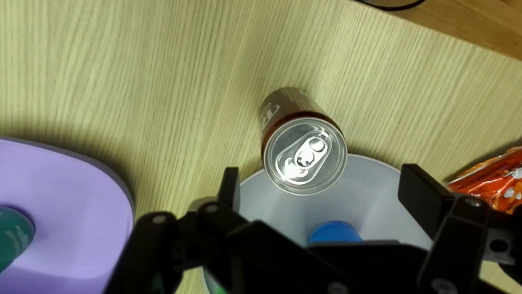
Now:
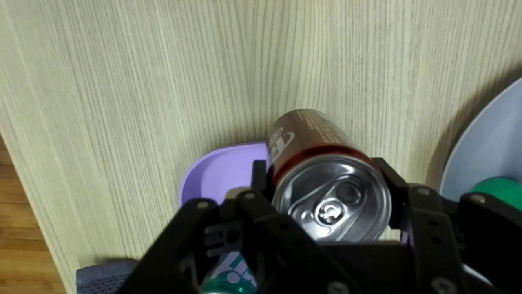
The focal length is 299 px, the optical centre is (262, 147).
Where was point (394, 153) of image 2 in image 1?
[180, 194]
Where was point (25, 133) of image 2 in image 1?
out of view
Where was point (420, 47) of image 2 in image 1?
[218, 110]
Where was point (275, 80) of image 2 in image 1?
[77, 89]
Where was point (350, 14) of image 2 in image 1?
[160, 57]
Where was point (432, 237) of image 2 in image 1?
on the gripper
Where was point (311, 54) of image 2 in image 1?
[117, 78]
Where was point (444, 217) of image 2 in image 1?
on the gripper
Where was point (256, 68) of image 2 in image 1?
[59, 71]
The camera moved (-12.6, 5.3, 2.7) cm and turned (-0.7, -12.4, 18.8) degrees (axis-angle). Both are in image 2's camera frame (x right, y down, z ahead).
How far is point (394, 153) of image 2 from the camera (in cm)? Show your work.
Match in image 1: (180, 194)
Lens distortion: small
Corrected for the turn = (180, 194) rotated by (0.7, 12.4, -18.8) degrees = (264, 202)
Shift in x = 264 - 394 = -130 px
Pixels from centre = 264 - 262 = 2 px
Depth = (focal length * move right - pixels from centre * move ahead) / shift = (299 * (-12.6) - 2 * 2.7) / (-130) = (-3767.4 - 5.4) / (-130) = -3772.8 / (-130) = 29.0 cm
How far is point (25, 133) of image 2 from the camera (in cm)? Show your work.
Match in image 1: out of view, so can't triangulate
Depth: about 30.9 cm
